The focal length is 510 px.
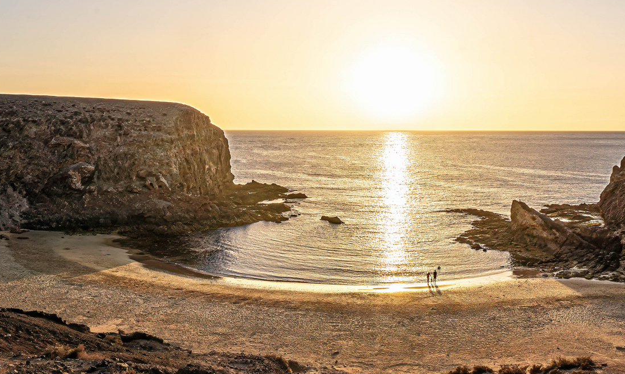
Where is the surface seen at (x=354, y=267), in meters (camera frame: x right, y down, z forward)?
(3.26, 5.91, 37.90)

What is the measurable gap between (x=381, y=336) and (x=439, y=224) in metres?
32.8

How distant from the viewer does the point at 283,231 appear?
50.0m

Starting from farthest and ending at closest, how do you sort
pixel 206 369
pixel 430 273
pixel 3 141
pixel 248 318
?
pixel 3 141 → pixel 430 273 → pixel 248 318 → pixel 206 369

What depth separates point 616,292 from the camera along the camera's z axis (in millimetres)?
28145

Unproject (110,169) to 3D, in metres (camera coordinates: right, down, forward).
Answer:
(-18.51, -1.71, 50.34)

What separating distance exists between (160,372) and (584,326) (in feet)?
62.1

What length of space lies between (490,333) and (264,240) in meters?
26.4

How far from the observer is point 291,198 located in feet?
231

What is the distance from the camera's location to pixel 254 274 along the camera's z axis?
1387 inches

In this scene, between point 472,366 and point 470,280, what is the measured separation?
15.9 metres

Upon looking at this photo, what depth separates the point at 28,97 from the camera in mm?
58167

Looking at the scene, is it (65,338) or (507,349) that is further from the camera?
(507,349)

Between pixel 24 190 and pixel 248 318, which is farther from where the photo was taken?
pixel 24 190

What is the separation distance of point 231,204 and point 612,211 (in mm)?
39871

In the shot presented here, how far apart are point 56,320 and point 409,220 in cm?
4136

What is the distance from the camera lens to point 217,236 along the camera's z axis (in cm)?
4712

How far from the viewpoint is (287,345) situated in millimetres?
21705

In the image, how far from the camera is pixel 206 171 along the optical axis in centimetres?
6035

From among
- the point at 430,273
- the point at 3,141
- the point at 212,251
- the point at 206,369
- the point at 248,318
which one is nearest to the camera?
the point at 206,369

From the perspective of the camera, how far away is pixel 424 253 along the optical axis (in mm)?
41594

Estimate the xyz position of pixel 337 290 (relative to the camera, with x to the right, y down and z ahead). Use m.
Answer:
(1.64, 6.34, 31.69)

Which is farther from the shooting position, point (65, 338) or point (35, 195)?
point (35, 195)
